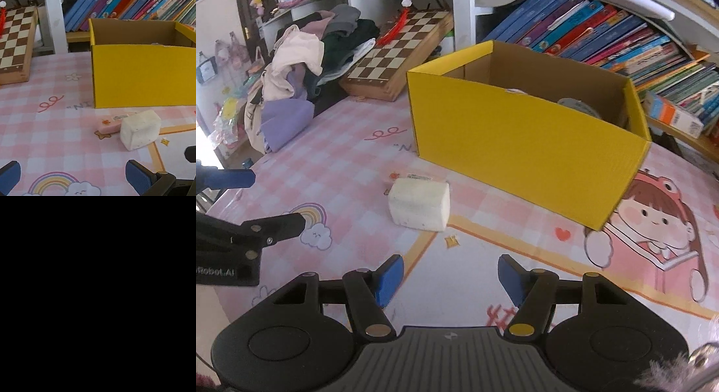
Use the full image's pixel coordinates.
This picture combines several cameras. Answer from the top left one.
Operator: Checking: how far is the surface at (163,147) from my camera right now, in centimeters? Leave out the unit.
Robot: 25.4
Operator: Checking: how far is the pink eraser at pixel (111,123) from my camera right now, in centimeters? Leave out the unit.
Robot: 27.1
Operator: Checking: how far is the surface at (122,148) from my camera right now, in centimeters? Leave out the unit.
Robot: 25.5
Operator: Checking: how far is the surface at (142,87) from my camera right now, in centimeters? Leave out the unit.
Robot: 30.4
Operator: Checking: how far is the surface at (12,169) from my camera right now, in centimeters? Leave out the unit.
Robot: 10.9
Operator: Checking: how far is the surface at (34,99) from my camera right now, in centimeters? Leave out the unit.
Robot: 35.8
